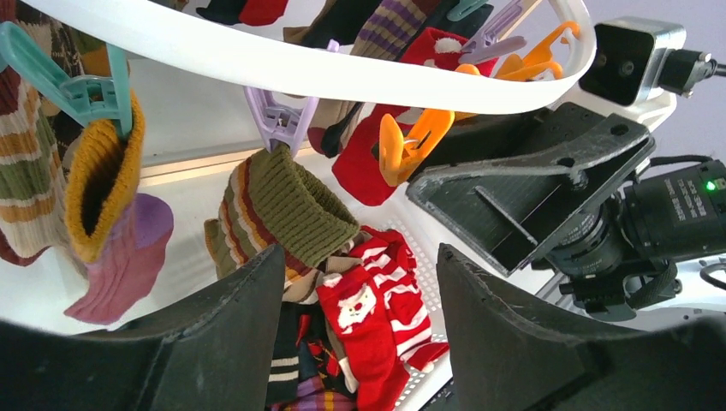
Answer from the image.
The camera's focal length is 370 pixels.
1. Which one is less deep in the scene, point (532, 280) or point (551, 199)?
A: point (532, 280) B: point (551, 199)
B
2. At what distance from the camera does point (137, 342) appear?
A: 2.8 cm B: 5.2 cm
B
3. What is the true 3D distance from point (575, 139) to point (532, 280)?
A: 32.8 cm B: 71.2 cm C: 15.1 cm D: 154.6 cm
B
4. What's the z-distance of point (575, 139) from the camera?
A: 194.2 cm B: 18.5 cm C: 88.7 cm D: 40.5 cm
B
